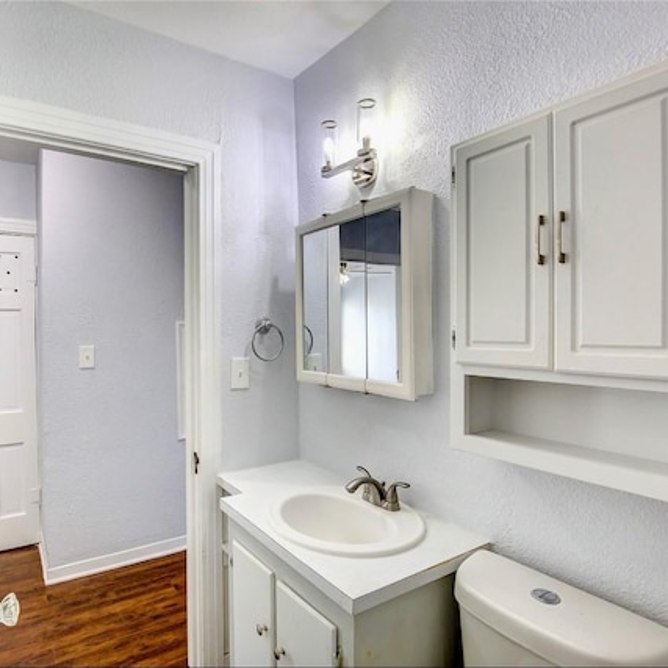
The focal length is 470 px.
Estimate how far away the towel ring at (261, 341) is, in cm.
189.8
